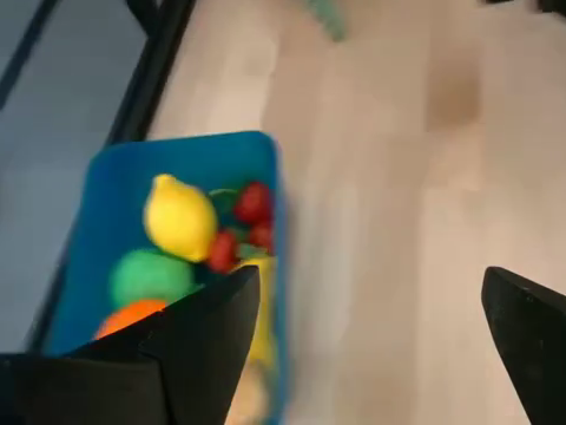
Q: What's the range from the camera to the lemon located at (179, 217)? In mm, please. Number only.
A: 246
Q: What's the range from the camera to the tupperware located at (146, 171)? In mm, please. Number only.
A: 268
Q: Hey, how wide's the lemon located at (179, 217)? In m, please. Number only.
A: 0.049
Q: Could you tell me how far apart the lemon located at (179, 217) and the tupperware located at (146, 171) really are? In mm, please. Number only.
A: 51
